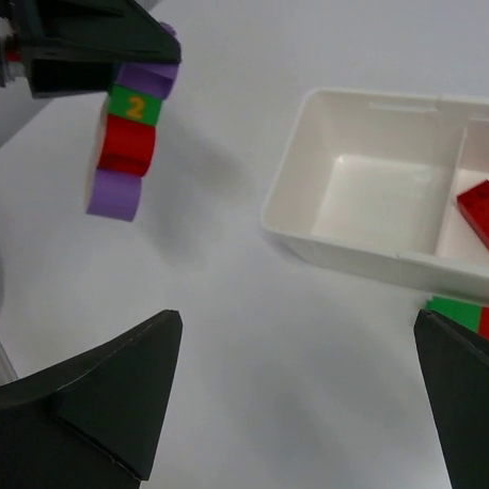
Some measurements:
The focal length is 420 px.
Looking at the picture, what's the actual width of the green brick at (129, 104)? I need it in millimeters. approximately 18 mm
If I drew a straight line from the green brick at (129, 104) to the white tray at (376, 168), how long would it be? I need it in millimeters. approximately 246 mm
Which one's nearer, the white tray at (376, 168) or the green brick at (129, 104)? the green brick
